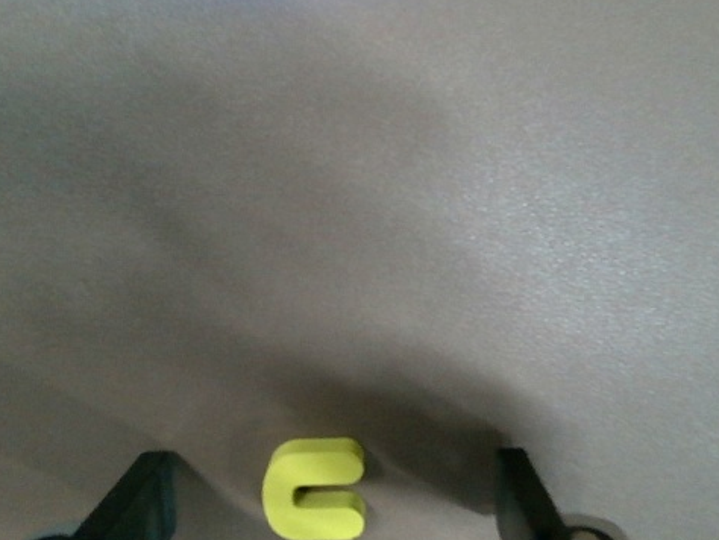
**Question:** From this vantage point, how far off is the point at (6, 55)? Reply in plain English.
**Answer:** Its depth is about 131mm.

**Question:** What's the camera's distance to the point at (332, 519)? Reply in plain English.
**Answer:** The camera is 143mm from the point at (332, 519).

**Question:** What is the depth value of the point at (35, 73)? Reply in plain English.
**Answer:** 131mm, roughly.

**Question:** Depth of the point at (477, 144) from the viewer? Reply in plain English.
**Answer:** 135mm, roughly.

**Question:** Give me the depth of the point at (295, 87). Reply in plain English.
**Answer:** Its depth is about 133mm.

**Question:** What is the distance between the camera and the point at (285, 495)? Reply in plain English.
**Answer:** It's 142mm away.

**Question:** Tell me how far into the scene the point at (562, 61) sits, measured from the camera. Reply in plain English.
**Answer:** 132mm from the camera.

